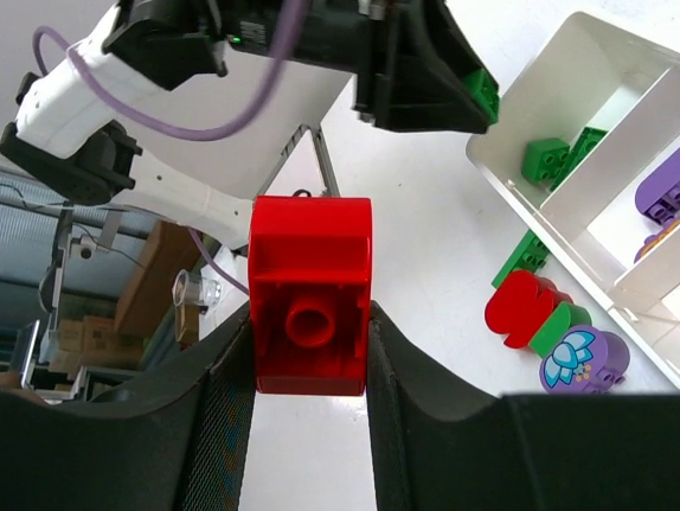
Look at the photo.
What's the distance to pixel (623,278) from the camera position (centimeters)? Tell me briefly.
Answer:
Estimated at 30.5 cm.
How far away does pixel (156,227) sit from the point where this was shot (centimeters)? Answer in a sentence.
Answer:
It's about 391.8 cm away.
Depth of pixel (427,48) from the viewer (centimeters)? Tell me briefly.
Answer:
Roughly 30.3 cm from the viewpoint.
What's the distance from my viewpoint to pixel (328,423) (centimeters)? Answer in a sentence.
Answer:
The camera is 64.6 cm from pixel (328,423).
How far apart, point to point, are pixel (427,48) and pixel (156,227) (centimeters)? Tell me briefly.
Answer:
396.0 cm
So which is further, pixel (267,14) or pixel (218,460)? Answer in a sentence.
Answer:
I'd go with pixel (267,14).
